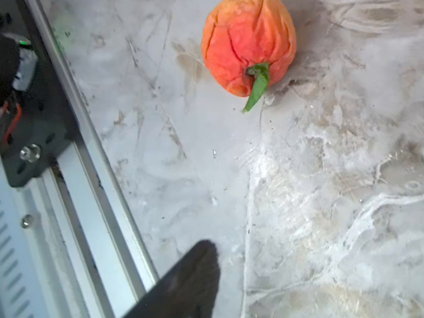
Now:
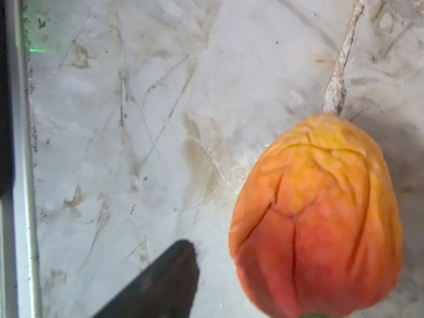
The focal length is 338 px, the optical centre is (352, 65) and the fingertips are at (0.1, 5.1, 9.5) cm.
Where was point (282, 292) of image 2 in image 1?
[230, 56]
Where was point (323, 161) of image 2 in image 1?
out of view
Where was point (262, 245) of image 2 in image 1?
[216, 43]
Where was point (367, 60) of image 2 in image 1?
out of view
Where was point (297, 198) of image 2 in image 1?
[226, 16]
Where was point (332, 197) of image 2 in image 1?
[242, 7]
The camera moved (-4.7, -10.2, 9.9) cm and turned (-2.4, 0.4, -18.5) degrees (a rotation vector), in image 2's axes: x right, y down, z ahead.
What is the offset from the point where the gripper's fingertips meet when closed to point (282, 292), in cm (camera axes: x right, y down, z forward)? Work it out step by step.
Same point in image 1: (230, 56)
Lens distortion: small
Corrected for the turn = (230, 56) rotated by (2.4, -0.4, 18.5) degrees = (238, 3)
Shift in y = 3 - 292 = -289 px
Pixels from centre = 3 - 65 = -62 px
Depth = (focal length · move down - pixels from centre · move ahead) / shift = (338 · (-10.2) - (-62) · 9.9) / (-289) = (-3447.6 - (-613.8)) / (-289) = -2833.8 / (-289) = 9.8 cm
Right of the camera ≈ -2.0 cm
Down from the camera ≈ 6.2 cm
From the fingertips = (right, down, depth) - fingertips = (-2.0, 6.2, 9.8) - (0.1, 5.1, 9.5) = (-2.1, 1.1, 0.3) cm
Is that point where the fingertips would close? maybe
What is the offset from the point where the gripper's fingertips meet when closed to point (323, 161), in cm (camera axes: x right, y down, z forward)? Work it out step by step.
Same point in image 1: out of view, so can't triangulate
Depth ≈ 11.6 cm
Right of the camera ≈ -1.0 cm
Down from the camera ≈ 3.1 cm
From the fingertips = (right, down, depth) - fingertips = (-1.0, 3.1, 11.6) - (0.1, 5.1, 9.5) = (-1.1, -2.0, 2.1) cm
Is that point where the fingertips would close? no
